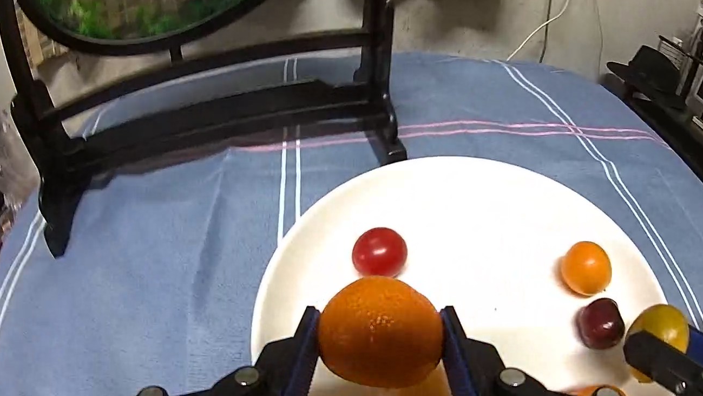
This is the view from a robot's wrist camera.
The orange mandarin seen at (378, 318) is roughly 4 centimetres across.
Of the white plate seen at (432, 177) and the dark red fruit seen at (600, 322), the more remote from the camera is the white plate.
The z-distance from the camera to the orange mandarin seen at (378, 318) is 10 centimetres.
